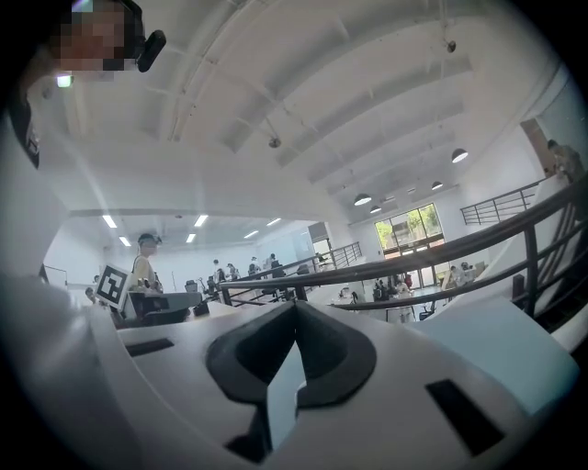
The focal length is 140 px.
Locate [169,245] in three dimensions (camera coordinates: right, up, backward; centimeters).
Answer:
(-566.5, -46.6, -501.5)

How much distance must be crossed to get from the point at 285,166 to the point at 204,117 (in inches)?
94.85

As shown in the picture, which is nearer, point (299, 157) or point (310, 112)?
point (310, 112)

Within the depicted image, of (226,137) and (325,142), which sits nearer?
(226,137)

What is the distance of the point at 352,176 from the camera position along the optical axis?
16.572 feet

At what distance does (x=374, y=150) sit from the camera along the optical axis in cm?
343.2

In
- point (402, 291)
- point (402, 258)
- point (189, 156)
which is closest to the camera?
point (402, 258)

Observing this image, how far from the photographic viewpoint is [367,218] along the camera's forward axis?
648.3cm

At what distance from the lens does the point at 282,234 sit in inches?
260.62

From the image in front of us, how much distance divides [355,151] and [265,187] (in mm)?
3006

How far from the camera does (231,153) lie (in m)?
2.604

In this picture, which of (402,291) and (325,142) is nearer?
(325,142)

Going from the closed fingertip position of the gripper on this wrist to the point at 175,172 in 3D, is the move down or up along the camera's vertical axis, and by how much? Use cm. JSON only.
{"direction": "up", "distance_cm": 106.2}

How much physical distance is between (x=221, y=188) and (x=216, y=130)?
3.818 feet

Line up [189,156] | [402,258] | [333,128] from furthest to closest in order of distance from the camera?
[333,128], [189,156], [402,258]

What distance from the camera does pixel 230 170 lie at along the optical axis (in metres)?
2.536

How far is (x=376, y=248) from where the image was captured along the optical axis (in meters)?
6.570

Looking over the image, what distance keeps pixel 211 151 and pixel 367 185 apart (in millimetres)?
5913

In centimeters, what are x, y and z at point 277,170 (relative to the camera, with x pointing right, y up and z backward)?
(-49.5, 187.1, -376.9)

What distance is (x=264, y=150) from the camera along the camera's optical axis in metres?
3.078

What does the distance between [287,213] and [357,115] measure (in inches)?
113.83

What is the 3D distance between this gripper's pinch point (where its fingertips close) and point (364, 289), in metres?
9.105

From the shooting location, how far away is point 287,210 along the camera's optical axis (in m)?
3.698

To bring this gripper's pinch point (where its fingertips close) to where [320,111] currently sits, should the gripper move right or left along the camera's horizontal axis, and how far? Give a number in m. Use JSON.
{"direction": "right", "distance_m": 0.525}

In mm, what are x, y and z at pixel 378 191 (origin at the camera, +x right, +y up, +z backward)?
(3961, 2100, -5922)

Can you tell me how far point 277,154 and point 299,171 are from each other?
113.0 cm

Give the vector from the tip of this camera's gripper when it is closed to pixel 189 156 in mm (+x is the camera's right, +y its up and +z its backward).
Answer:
(-1835, 1432, -1790)
